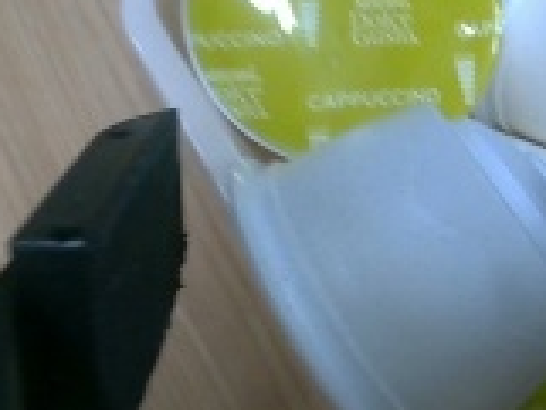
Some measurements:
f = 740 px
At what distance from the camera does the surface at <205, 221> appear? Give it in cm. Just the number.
16.8
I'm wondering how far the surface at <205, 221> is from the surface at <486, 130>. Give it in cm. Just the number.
8.6
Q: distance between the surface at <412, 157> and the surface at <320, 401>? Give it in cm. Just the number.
8.0
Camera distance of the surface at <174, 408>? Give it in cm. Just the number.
15.1
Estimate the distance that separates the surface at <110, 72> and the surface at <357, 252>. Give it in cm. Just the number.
10.8
